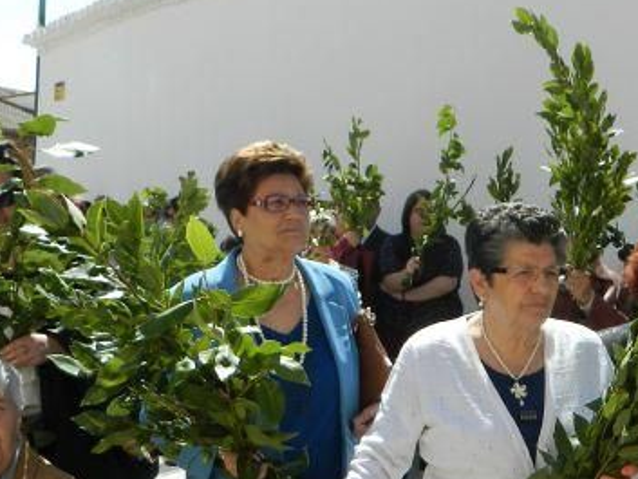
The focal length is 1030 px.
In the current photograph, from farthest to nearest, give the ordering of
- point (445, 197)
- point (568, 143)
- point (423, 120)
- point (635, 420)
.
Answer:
point (423, 120), point (445, 197), point (568, 143), point (635, 420)

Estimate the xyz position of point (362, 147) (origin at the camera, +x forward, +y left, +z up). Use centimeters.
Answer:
(927, -38, 83)

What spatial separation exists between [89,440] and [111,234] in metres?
1.14

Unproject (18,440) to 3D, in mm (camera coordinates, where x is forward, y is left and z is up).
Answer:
(2738, 804, -537)

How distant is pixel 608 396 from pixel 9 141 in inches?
66.2

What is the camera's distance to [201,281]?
2832mm

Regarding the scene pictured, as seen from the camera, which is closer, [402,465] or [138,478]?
[402,465]

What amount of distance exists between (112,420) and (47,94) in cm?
1400

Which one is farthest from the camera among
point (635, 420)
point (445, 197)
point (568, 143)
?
point (445, 197)

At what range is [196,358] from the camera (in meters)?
2.26

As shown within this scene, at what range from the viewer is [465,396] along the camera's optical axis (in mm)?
2442

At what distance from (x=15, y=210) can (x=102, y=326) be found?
546 mm

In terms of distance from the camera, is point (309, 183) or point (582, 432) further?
point (309, 183)

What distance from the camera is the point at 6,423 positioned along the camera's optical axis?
2715 mm

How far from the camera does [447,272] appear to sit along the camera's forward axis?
679 cm

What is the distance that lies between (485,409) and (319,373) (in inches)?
22.7

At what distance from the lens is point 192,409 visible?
2340 mm

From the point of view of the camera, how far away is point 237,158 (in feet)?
9.81

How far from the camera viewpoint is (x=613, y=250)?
270 inches

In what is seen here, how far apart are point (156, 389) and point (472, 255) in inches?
32.9

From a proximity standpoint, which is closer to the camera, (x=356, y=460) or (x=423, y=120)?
(x=356, y=460)

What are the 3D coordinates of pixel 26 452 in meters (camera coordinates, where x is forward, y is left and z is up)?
(2.70, 0.77, -0.56)

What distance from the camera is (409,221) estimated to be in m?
7.13
